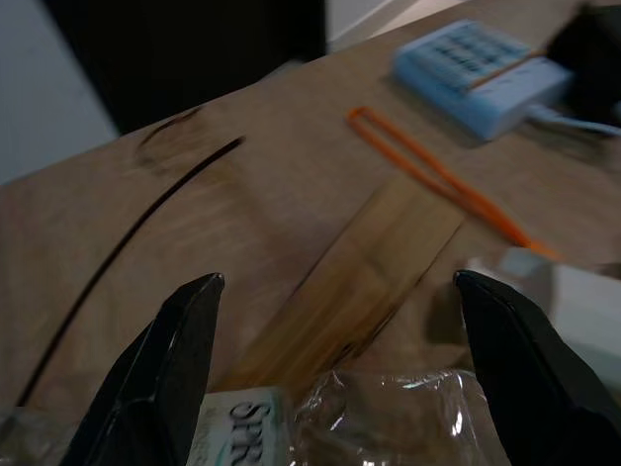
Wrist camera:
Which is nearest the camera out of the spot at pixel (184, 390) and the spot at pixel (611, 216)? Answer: the spot at pixel (184, 390)
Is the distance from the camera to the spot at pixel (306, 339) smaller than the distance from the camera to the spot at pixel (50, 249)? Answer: yes
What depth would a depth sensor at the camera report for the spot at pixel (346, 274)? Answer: 16.2 centimeters
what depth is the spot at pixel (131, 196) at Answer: 19.5 centimeters
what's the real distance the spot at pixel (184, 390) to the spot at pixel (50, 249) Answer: 13.7 centimeters
